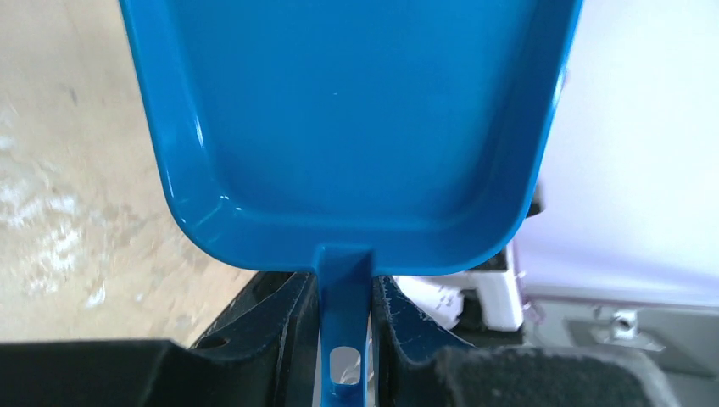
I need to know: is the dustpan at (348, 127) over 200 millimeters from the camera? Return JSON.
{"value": false}
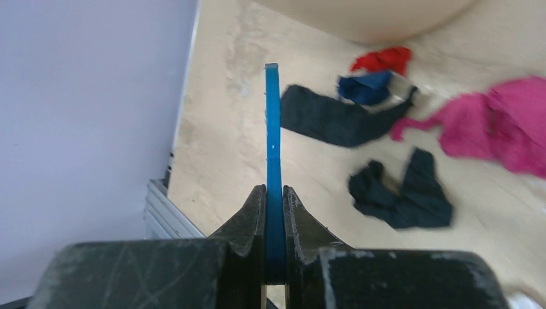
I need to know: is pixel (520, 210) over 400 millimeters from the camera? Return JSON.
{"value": false}
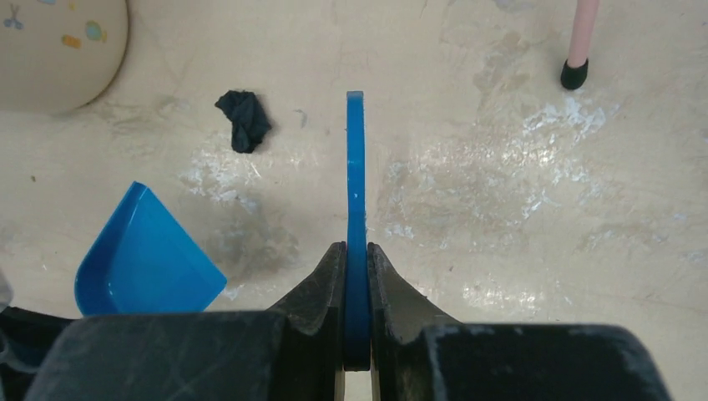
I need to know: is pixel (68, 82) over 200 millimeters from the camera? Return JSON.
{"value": true}
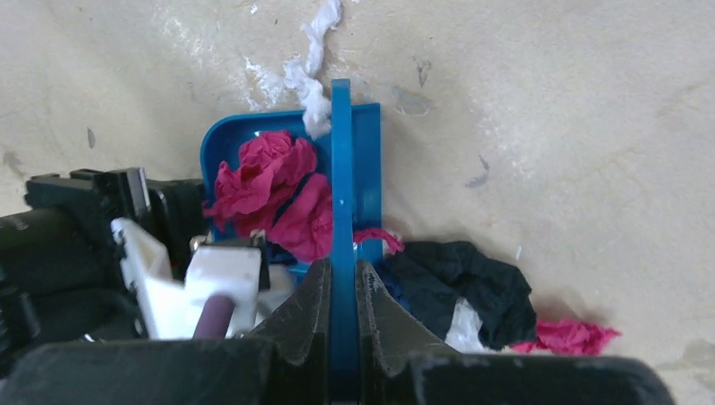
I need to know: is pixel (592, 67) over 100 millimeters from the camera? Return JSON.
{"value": true}
